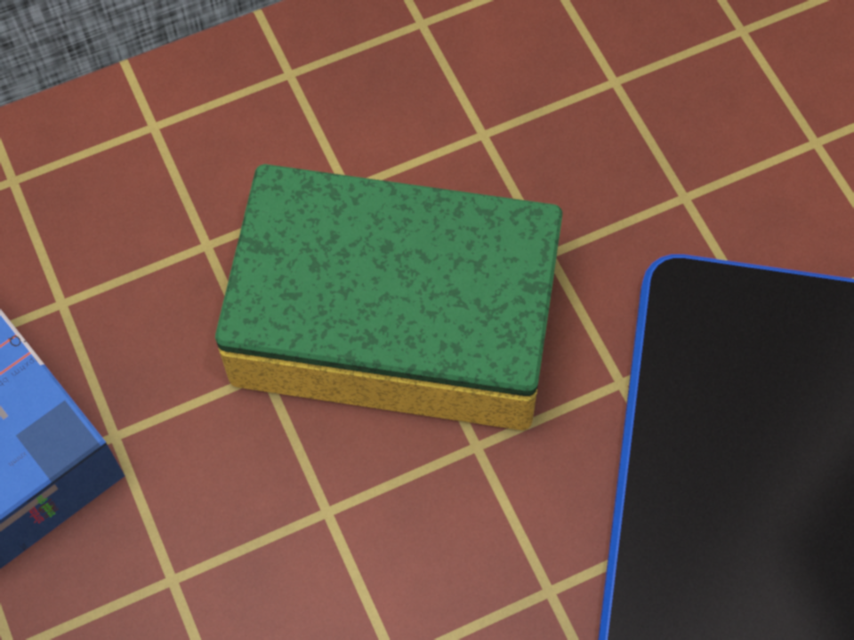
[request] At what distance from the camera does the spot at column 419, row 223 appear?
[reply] 419 millimetres, roughly.
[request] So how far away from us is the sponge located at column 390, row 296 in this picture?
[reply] 410 millimetres, roughly.
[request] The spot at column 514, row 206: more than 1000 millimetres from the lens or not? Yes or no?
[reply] No.
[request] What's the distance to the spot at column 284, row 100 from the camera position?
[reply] 473 millimetres.
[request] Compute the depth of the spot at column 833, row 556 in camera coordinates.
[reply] The spot at column 833, row 556 sits about 404 millimetres away.
